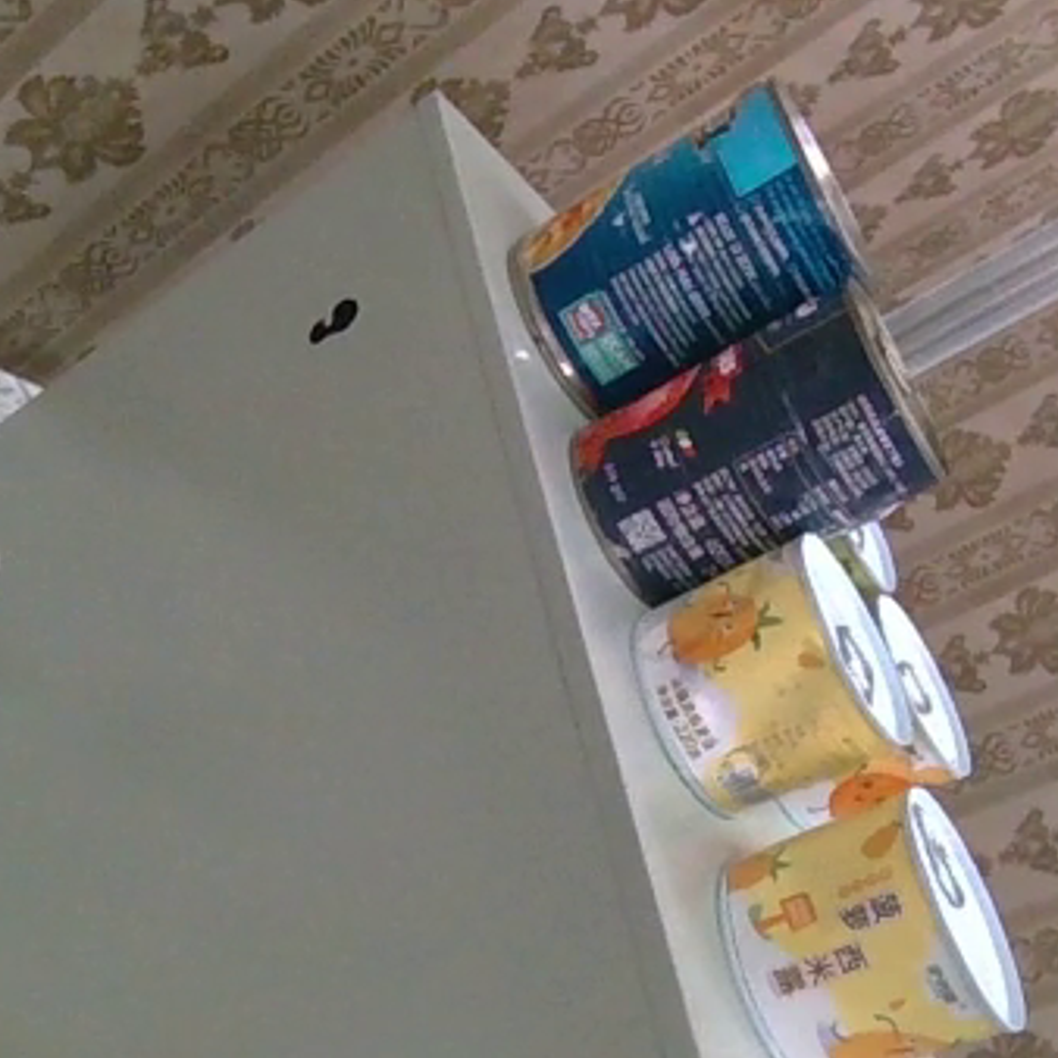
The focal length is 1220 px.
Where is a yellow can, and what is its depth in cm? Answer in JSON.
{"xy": [871, 959], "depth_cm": 33.3}
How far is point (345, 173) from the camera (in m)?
0.484
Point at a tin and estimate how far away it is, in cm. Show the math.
Position in the image: (730, 230)
Endpoints: (541, 343), (828, 171)
Span in the image = √((828 - 541)² + (343 - 171)²) = 335 px
Real span ≈ 11.3 cm
Depth = focal length × real span / span in the image = 1220 × 11.3 / 335 = 41.2 cm
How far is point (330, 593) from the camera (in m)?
0.423
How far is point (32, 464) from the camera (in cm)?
54.6
